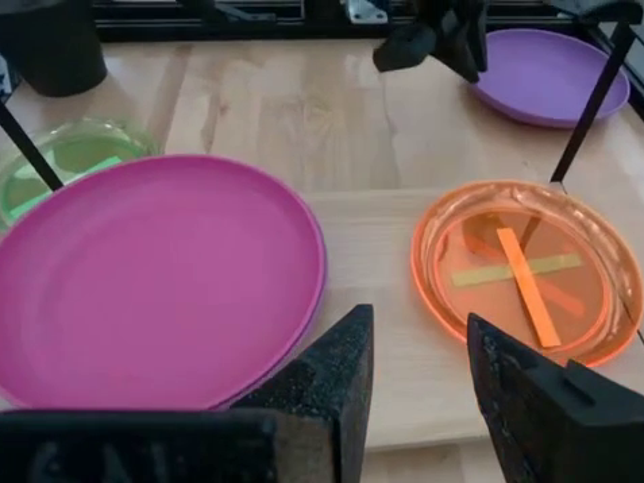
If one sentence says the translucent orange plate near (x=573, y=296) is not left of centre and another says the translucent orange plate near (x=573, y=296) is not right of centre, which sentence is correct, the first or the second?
The first
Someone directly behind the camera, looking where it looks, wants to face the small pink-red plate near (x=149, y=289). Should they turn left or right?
Left
